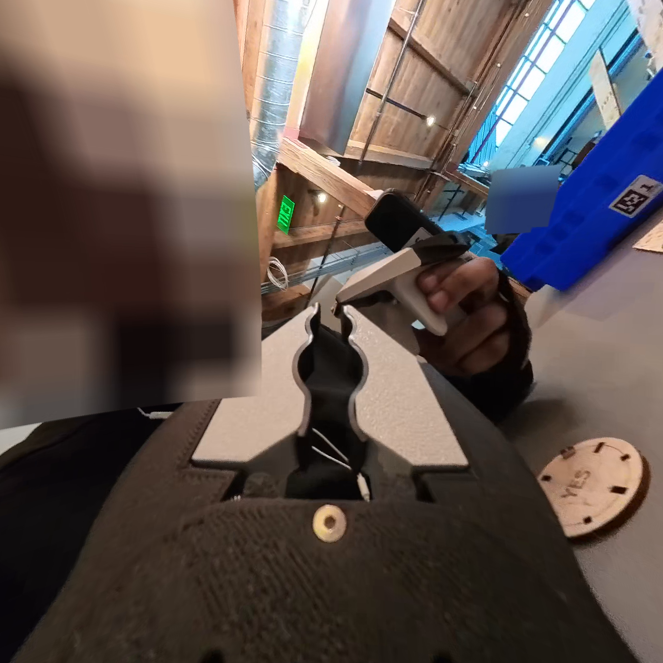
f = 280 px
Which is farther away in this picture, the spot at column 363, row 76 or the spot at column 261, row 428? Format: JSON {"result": "spot at column 363, row 76"}
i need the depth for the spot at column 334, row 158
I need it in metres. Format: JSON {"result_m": 3.24}
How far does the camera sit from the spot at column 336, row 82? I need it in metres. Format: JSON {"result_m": 2.17}
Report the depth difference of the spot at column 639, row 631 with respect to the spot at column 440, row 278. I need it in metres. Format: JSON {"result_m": -0.11}
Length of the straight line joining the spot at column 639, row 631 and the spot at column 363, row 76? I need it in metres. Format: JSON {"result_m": 2.84}
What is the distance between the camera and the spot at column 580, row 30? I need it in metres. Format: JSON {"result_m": 4.39}
